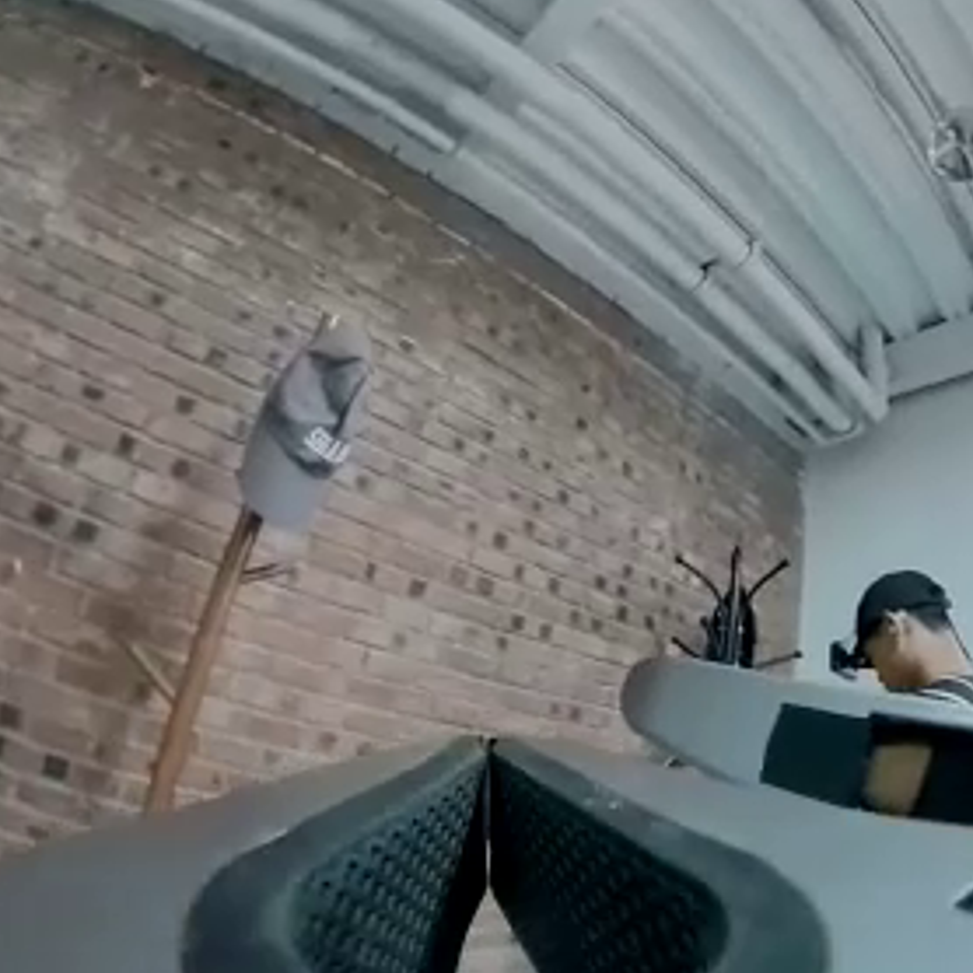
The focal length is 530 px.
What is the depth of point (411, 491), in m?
1.167
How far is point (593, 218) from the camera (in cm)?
143.8
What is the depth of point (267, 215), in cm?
111.1
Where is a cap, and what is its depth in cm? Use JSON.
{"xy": [309, 418], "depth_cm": 60.0}
